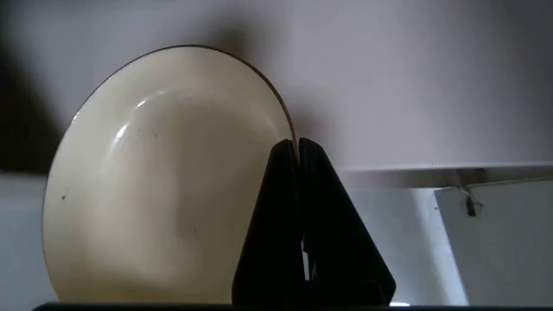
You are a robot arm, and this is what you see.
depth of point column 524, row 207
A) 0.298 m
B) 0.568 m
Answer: A) 0.298 m
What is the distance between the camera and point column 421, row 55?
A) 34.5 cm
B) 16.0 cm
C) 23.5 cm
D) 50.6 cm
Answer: C) 23.5 cm
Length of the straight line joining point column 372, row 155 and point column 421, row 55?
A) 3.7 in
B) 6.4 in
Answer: A) 3.7 in
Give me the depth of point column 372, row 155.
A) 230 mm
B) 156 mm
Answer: A) 230 mm
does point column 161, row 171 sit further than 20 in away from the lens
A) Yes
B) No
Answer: B) No
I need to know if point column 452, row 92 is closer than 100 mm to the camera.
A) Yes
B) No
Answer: B) No
